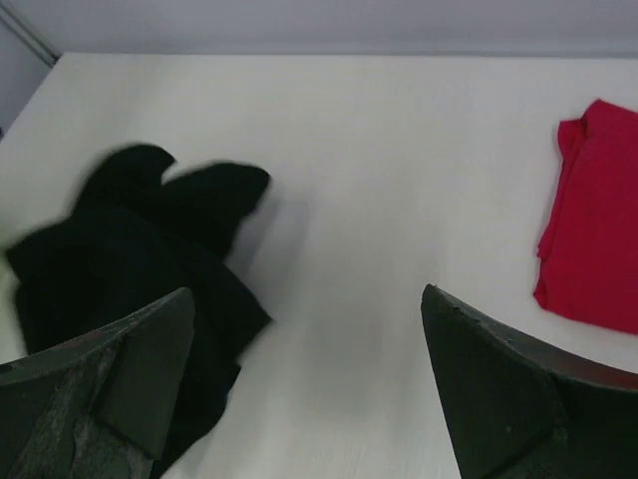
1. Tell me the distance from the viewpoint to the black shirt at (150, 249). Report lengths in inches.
12.1 inches
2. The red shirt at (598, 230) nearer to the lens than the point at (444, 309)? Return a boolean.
false
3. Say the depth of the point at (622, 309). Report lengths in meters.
0.319 meters
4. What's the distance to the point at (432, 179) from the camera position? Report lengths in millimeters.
440 millimeters
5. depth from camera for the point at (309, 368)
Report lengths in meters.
0.385 meters
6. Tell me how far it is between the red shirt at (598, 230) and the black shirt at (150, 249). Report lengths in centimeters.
38.5 centimeters
